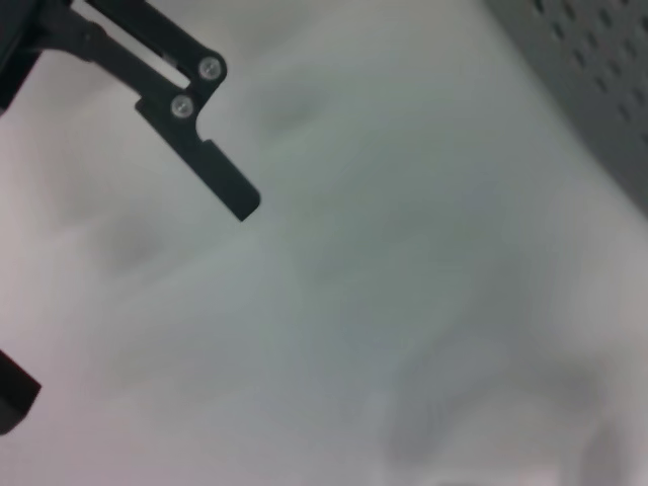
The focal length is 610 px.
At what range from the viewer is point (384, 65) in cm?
22.4

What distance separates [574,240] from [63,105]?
190 millimetres

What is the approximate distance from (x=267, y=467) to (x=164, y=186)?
0.10 metres

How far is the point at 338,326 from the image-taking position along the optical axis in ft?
0.68

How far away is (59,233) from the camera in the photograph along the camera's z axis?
0.729ft

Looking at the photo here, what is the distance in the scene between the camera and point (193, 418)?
207 mm

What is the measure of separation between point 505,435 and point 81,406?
14.1cm

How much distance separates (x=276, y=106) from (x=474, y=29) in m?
0.08

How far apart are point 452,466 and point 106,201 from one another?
0.15 meters

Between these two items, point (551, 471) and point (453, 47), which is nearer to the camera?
point (551, 471)

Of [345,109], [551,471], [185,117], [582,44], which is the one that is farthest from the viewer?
[345,109]

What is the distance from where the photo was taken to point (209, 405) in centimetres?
20.7

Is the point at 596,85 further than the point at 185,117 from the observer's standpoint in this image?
Yes

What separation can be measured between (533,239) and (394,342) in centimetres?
5.9

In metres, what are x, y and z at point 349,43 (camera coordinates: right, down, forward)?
(0.007, -0.074, 0.226)

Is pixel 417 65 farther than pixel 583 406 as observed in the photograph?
Yes

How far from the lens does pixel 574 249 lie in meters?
0.21

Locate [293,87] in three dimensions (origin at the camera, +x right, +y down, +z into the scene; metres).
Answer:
(-0.014, -0.058, 0.225)

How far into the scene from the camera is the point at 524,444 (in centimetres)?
19.7

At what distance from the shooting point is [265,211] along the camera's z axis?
0.22 m

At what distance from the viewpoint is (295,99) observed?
0.22 metres

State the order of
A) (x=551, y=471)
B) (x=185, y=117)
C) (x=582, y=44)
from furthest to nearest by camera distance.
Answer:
(x=551, y=471)
(x=582, y=44)
(x=185, y=117)

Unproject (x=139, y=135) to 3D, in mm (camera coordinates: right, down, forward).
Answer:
(-70, -40, 226)
